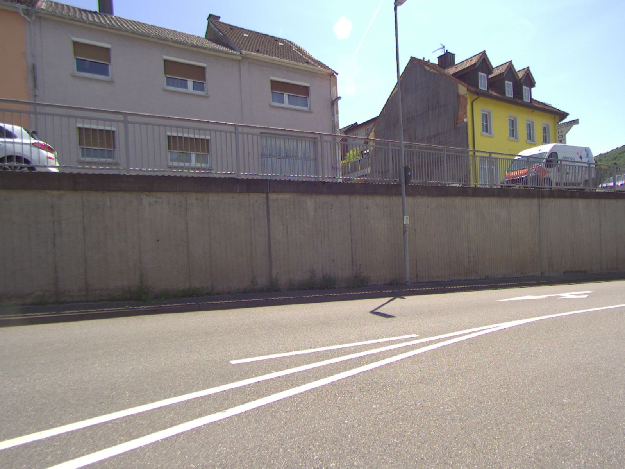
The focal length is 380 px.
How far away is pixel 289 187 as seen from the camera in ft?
32.9

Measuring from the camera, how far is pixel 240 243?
944cm

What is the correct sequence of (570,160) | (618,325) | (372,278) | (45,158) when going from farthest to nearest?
(570,160)
(372,278)
(45,158)
(618,325)

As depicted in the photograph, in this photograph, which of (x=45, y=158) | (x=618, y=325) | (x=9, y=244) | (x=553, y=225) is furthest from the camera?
(x=553, y=225)

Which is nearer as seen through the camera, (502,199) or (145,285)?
(145,285)

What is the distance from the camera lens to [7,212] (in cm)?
731

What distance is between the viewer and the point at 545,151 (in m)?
17.5

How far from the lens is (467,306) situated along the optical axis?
8.39 metres

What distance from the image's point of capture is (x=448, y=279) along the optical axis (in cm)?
1253

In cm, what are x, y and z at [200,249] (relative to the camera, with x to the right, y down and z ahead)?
(-258, 34, 901)

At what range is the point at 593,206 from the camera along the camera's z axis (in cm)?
1799

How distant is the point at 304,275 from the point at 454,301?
383 cm

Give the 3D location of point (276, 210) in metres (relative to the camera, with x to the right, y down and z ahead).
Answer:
(-0.92, -0.58, 9.94)

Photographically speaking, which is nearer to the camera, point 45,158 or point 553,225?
point 45,158

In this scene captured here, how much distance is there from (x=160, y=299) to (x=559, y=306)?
891cm

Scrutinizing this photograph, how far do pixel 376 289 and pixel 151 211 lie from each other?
577cm

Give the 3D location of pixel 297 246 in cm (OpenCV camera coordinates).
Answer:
(-39, 32, 1022)

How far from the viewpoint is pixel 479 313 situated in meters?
7.65

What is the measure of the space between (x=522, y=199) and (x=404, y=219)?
22.3 ft

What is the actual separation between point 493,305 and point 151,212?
7.84 metres

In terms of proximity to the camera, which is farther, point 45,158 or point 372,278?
point 372,278

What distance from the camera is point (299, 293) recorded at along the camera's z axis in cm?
915

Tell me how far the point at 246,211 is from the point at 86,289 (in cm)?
373
